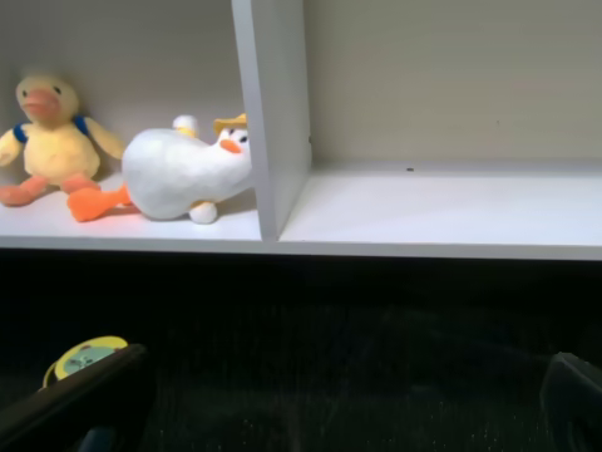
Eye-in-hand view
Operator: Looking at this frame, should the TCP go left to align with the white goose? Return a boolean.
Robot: True
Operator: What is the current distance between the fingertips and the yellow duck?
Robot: Approximately 448mm
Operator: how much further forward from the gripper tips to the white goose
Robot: Approximately 241mm
